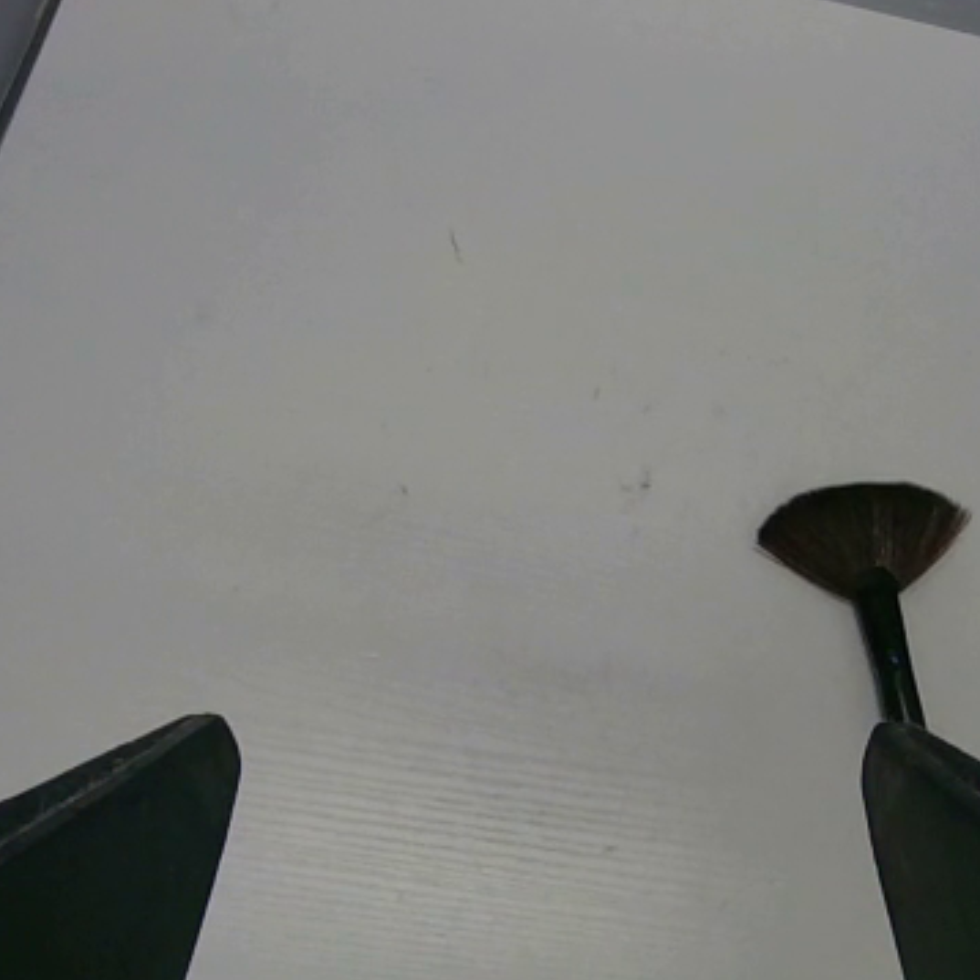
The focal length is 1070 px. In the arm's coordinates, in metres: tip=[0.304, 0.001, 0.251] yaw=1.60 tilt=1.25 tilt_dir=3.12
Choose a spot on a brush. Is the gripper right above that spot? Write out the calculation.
Brush: pixel (863, 540)
Going straight down, the gripper lands at: (477, 911)
Offset right in the picture ≈ 0.145 m
Offset up in the picture ≈ 0.142 m
Picture right, in the arm's axes = (cos(yaw), sin(yaw)) = (cos(1.60), sin(1.60)) = (-0.029, 1.000)
Picture up, in the arm's axes = (-sin(yaw), cos(yaw)) = (-1.000, -0.029)
Move = offset right · picture right + offset up · picture up = 0.145 · (-0.029, 1.000) + 0.142 · (-1.000, -0.029) = (-0.146, 0.141) m
New position = tip + move = (0.304, 0.001) + (-0.146, 0.141) = (0.158, 0.142) m
Length of the move = √((-0.146)² + 0.141²) = 0.203 m
Lined up (within 0.02 m)? 0.203 ≥ 0.02, so no
